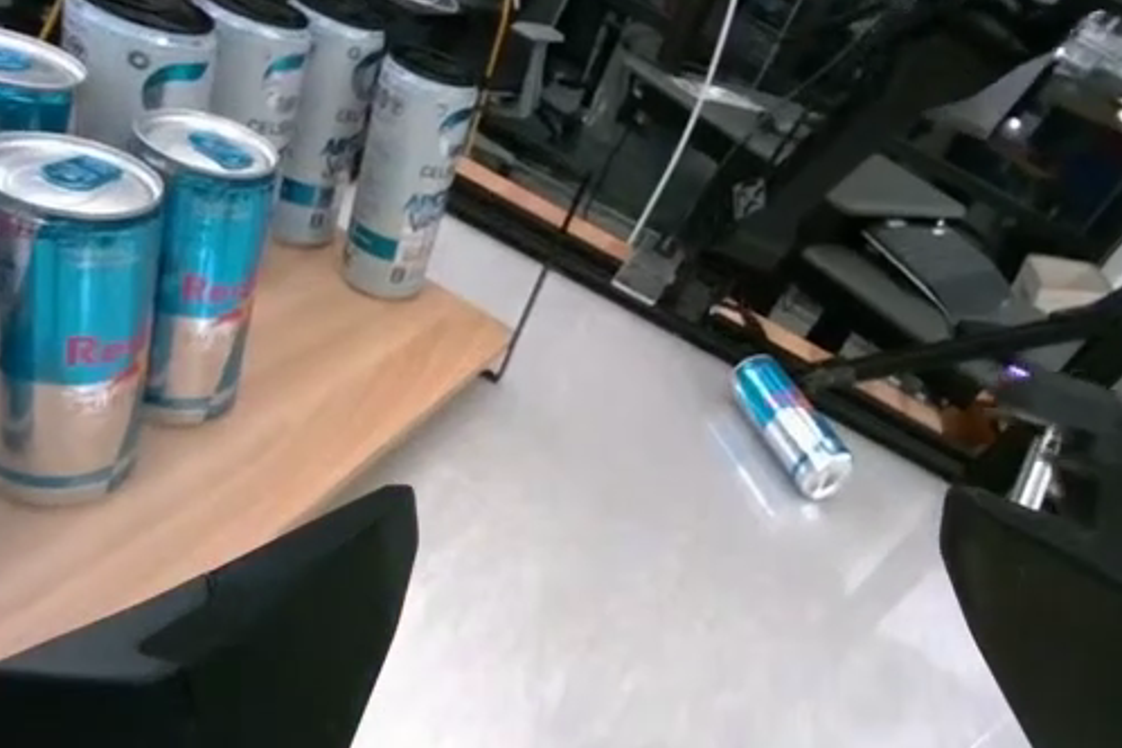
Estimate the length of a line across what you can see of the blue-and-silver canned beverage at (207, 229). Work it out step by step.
Real span ≈ 13.7 cm
Opposite edges: (207, 113), (207, 420)
Span in pixels = 420 − 113 = 307 px
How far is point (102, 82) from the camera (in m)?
0.303
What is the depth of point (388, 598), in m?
0.095
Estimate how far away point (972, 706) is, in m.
0.498
